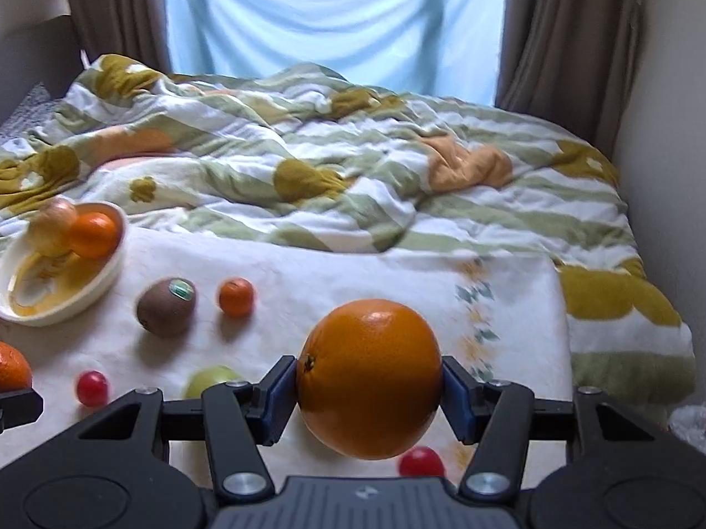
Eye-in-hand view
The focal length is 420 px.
Jaw opening for the large orange at (x=370, y=369), in cm?
roughly 4.3 centimetres
Where along the depth axis is the large orange at (x=370, y=369), counting from the camera, in cm?
roughly 11.2 centimetres
